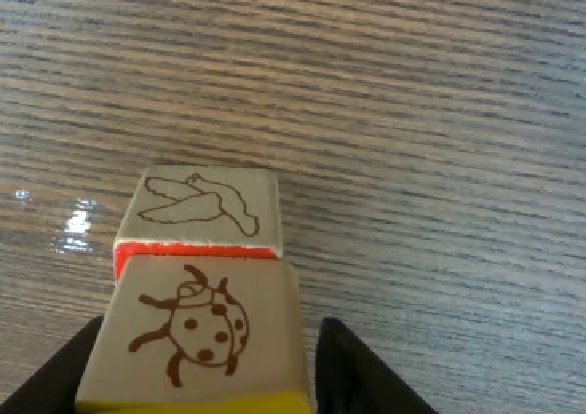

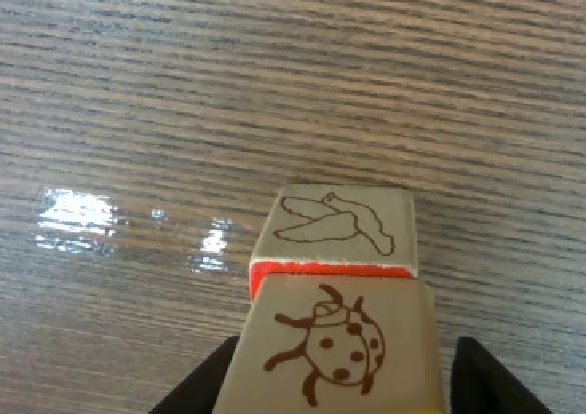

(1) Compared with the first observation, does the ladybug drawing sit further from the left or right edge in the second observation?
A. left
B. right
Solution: A
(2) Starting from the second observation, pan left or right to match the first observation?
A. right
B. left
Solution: A
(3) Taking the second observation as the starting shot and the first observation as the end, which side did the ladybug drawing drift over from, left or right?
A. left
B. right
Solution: B
